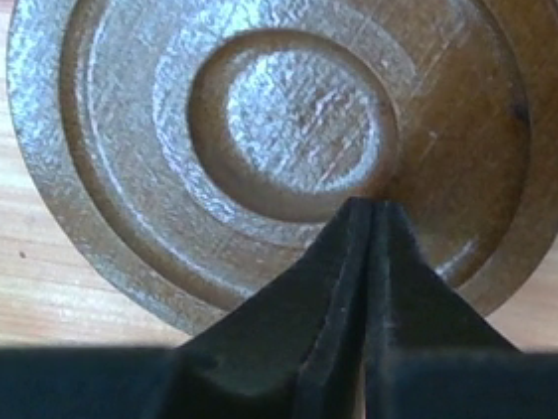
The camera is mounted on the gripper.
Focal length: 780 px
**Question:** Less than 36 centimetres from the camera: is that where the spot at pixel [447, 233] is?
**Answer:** Yes.

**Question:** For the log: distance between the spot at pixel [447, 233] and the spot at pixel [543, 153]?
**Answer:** 2.5 centimetres.

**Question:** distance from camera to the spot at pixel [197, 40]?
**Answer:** 14.1 centimetres.

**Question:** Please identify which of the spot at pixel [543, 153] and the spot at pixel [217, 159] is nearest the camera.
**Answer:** The spot at pixel [543, 153].

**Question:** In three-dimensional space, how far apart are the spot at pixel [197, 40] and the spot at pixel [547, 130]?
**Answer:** 6.5 centimetres.

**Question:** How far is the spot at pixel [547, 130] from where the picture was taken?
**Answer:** 13.1 centimetres.

